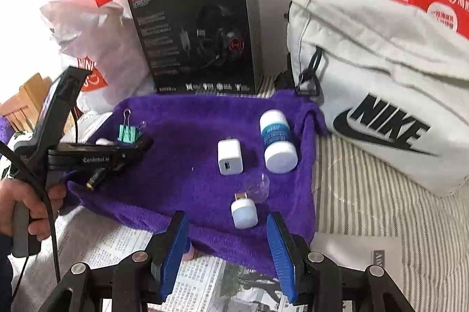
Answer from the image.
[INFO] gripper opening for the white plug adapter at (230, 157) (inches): 1.0
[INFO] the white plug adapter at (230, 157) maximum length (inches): 1.6
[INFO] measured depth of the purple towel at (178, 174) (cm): 25.9
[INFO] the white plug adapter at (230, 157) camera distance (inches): 9.0
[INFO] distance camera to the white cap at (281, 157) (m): 0.218
